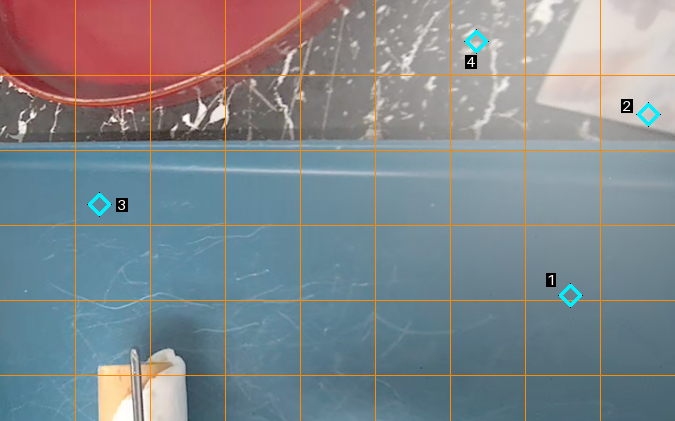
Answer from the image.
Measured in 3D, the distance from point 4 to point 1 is 3.6 inches.
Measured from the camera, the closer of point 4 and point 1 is point 1.
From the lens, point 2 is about 7.9 inches away.
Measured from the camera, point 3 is 8.8 inches away.
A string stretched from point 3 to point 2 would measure 8.3 inches.
